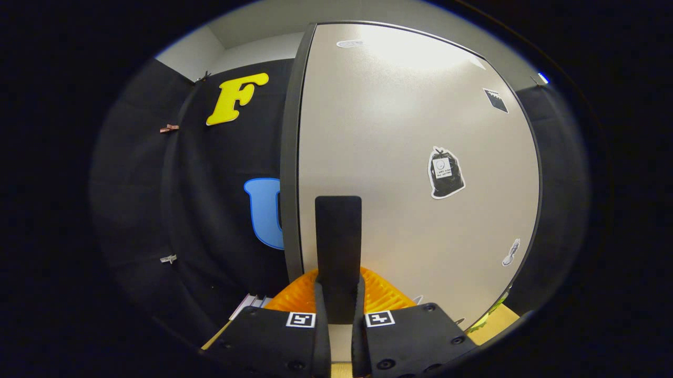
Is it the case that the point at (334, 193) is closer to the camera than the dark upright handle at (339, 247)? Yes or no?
No.

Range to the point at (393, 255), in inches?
5.8 inches, roughly.

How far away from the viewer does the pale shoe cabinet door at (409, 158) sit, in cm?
About 14.2 centimetres from the camera.

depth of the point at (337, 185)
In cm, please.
14.4 centimetres from the camera.

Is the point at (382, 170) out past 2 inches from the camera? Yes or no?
Yes.

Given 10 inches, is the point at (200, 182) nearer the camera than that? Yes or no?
No.

